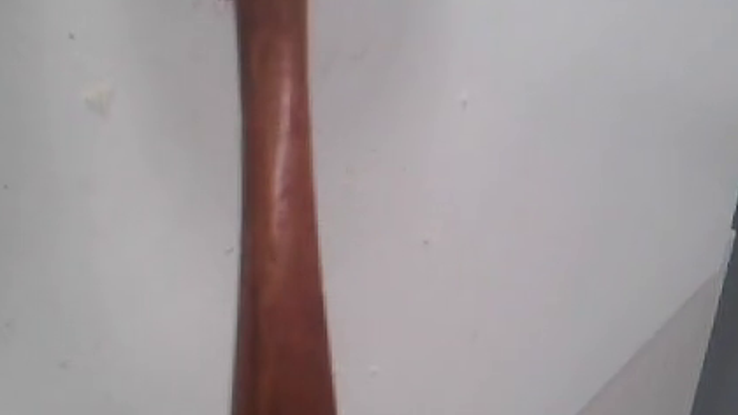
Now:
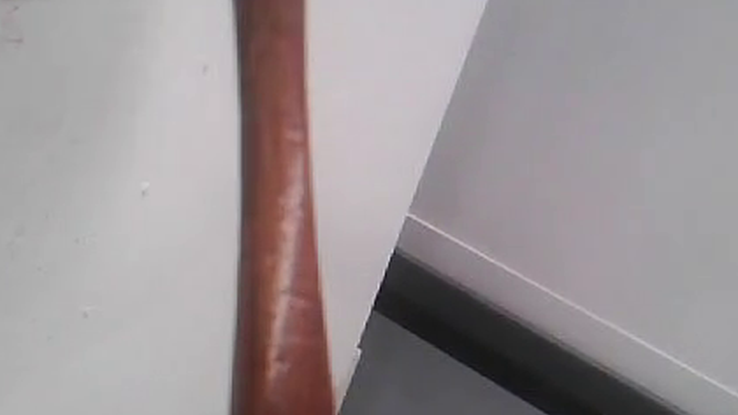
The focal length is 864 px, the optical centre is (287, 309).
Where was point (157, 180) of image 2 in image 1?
[476, 87]
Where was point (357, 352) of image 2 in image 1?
[731, 234]
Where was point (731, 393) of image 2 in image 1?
out of view
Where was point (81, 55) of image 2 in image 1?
out of view
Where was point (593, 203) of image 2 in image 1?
out of view
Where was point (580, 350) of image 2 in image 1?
out of view
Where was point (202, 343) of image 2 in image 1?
[553, 254]
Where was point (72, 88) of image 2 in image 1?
[375, 10]
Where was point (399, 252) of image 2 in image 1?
out of view
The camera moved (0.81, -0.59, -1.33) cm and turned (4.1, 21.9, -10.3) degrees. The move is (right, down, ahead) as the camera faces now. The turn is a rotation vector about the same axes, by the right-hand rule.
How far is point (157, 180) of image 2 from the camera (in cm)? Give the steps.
In image 1: (476, 87)
Lens distortion: small
Without the rotation = (476, 87) rotated by (-4.1, -21.9, 10.3) degrees = (173, 162)
Parallax in y = 162 − 180 = -18 px
Pixels from centre = 162 − 309 = -147 px
Depth = (focal length × move down − pixels from centre × move ahead) / parallax = (864 × (-0.59) − (-147) × (-1.33)) / (-18) = (-509.76 − 195.51) / (-18) = -705.27 / (-18) = 39.2 cm
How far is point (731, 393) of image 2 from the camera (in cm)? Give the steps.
In image 1: out of view, so can't triangulate
Depth by eye ≈ 97.8 cm
